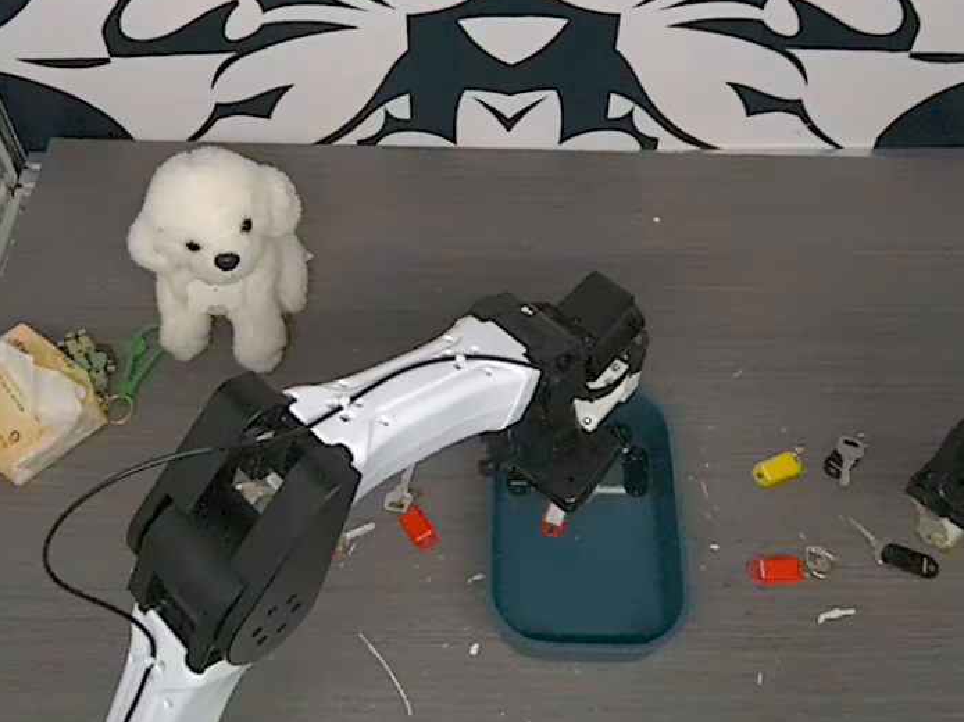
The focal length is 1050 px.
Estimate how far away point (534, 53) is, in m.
1.16
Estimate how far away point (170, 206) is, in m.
0.93
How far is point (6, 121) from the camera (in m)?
1.21
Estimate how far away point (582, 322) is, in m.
0.77
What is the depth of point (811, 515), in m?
0.95
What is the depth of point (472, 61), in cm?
115.9
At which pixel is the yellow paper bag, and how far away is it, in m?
(24, 400), 0.959 m
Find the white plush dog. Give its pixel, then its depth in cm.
(217, 232), 92.1 cm
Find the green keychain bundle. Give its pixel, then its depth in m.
(114, 374), 1.033 m
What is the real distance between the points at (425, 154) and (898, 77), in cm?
54.5
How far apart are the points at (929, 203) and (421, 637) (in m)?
0.77
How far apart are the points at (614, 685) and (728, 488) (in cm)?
21.3
